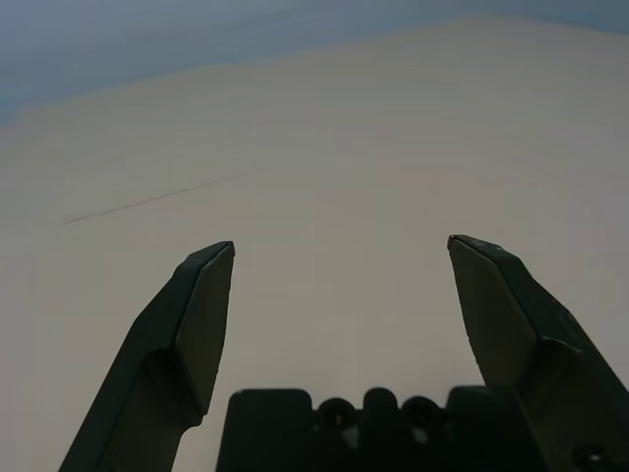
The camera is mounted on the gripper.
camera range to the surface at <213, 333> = 11 centimetres.
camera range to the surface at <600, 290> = 29 centimetres.
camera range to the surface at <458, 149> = 48 centimetres.
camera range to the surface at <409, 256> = 34 centimetres.
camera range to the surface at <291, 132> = 57 centimetres.
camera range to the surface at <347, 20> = 84 centimetres.
